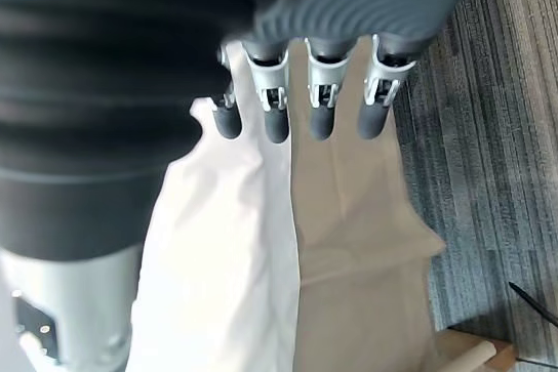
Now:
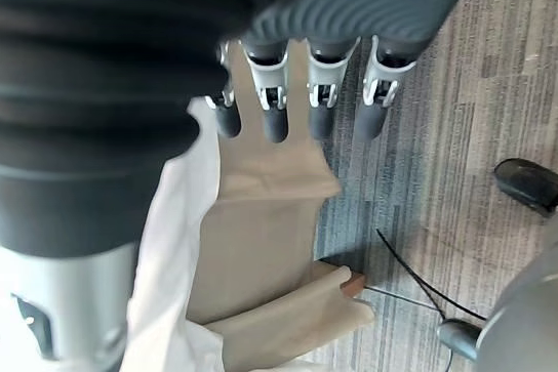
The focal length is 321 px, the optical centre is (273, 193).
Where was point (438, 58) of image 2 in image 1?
[529, 78]
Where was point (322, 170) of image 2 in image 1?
[416, 226]
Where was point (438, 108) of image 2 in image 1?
[548, 128]
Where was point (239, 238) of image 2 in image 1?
[335, 315]
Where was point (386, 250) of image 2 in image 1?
[532, 310]
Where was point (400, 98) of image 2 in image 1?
[496, 129]
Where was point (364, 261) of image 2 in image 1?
[508, 325]
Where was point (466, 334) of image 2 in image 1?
out of view
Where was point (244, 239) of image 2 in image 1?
[341, 316]
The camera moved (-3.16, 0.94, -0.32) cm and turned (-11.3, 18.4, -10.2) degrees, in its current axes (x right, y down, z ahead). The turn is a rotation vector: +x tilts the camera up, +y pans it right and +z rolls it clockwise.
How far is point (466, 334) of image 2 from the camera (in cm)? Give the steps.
In image 1: out of view, so can't triangulate
Depth by eye ≈ 60.9 cm
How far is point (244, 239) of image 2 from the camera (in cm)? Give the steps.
In image 1: (341, 316)
Lens distortion: small
Without the rotation = (341, 316) rotated by (11.3, -18.4, 10.2) degrees = (220, 247)
Shift in x = 220 − 244 = -24 px
Pixels from centre = 220 − 273 = -53 px
Depth = (focal length × move right − pixels from centre × move ahead) / shift = (321 × (-3.16) − (-53) × (-0.32)) / (-24) = (-1014.36 − 16.96) / (-24) = -1031.32 / (-24) = 43.0 cm
